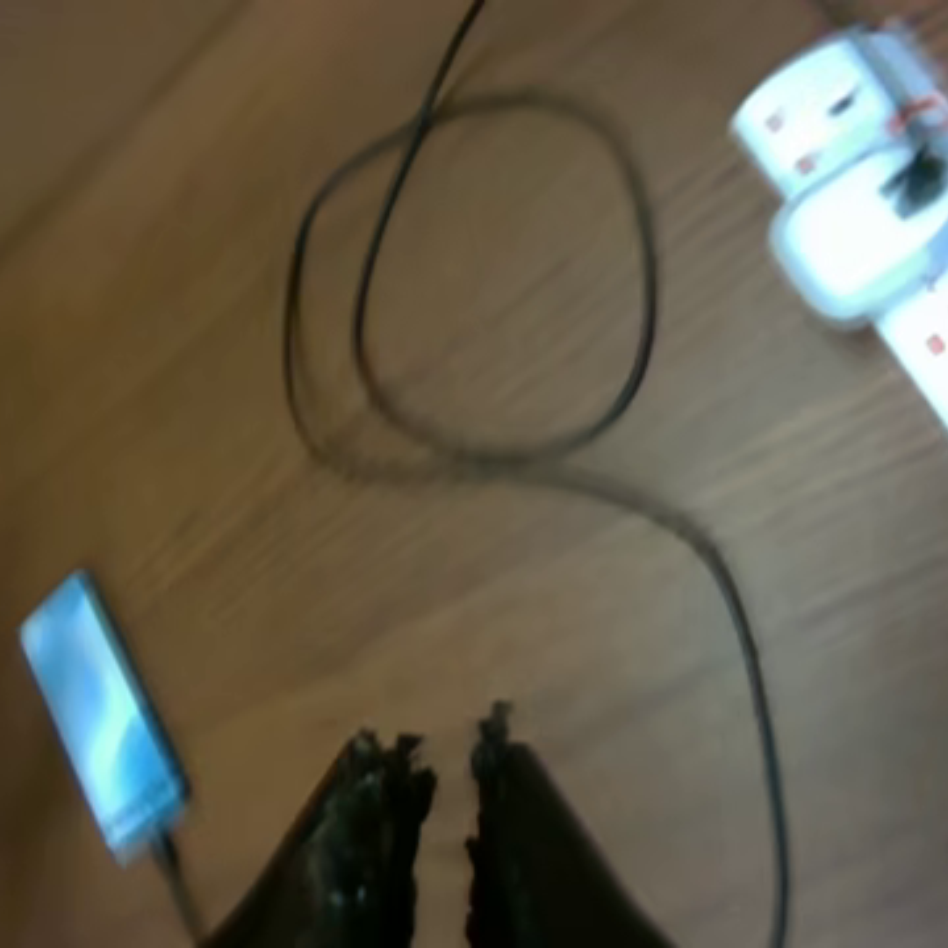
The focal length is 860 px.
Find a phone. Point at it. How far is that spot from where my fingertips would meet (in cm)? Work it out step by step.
Where the fingertips would meet: pixel (454, 784), depth ≈ 9.5 cm
Phone: pixel (109, 728), depth ≈ 51.8 cm
Forward = object depth − fingertip depth = 51.8 − 9.5 = 42.3 cm
Right of the fingertips ≈ -21.1 cm
Down from the fingertips ≈ 12.2 cm
Straight-line distance = √(forward² + right² + down²) = √(42.3² + (-21.1)² + 12.2²) = 48.8 cm
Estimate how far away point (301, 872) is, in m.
0.063
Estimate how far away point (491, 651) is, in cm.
41.1
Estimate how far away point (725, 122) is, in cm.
37.3
